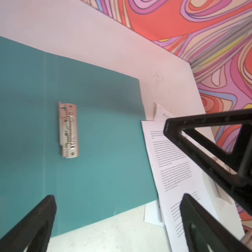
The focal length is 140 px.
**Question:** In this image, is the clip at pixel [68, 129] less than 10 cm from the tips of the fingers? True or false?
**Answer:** False

